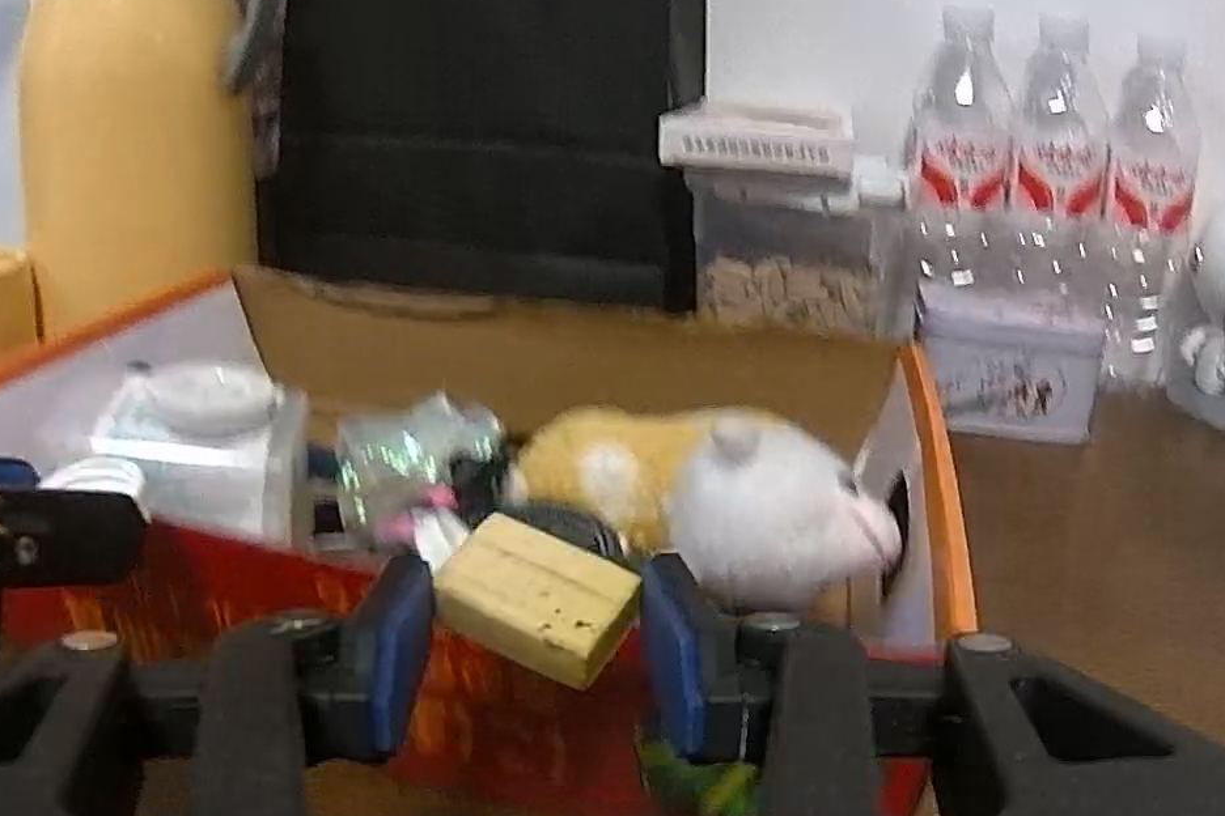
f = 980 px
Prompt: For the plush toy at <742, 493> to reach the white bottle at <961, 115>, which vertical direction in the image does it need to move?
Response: up

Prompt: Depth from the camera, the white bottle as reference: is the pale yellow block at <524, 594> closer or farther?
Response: closer

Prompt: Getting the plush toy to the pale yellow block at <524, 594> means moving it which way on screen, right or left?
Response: left

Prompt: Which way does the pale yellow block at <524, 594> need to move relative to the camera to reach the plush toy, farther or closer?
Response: farther

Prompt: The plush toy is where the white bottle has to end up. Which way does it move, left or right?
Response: left

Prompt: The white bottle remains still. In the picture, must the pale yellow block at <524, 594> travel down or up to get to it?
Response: up

